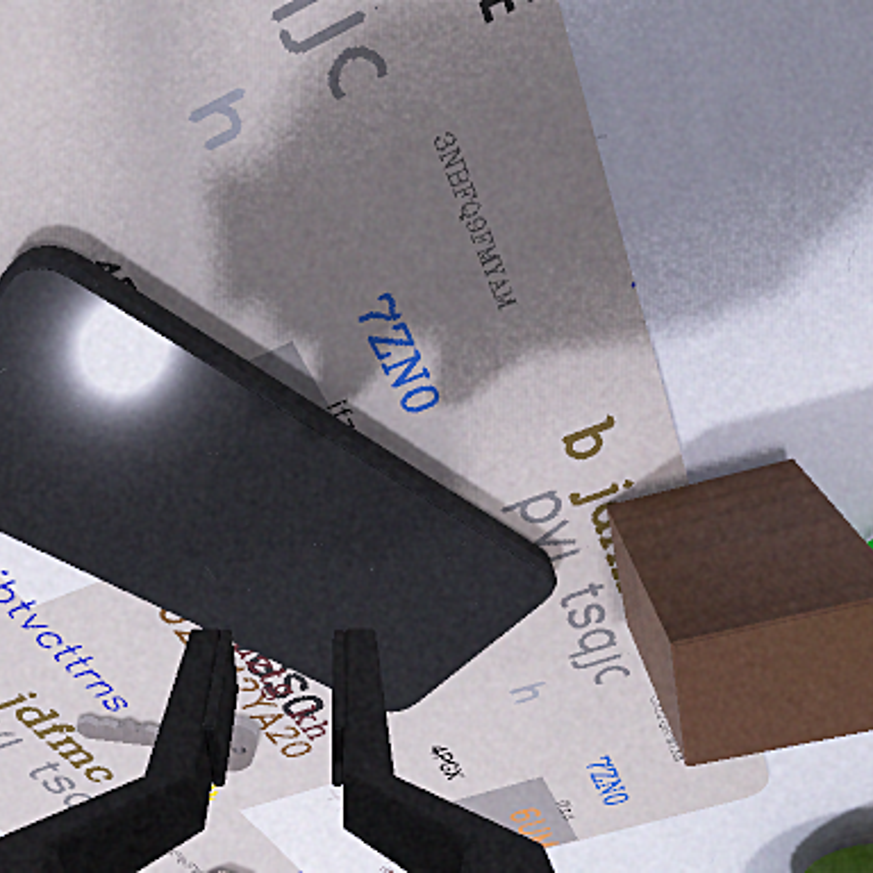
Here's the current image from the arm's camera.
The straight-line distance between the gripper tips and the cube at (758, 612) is 0.091 m.
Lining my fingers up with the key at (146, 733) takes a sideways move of 0.050 m left.
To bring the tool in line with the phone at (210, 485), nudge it left.
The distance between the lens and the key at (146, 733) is 0.219 m.
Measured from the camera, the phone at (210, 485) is 0.162 m away.
